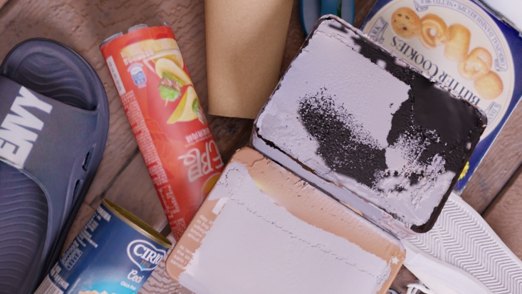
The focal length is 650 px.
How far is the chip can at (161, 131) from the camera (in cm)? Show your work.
Edge pixels: (130, 27), (200, 205)
Actual span across the line of sight ≈ 17.8 cm
Span in pixels = √((200 − 130)² + (205 − 27)²) = 191 px
Depth = focal length × actual span ÷ span in pixels = 650 × 17.8 ÷ 191 = 60.6 cm
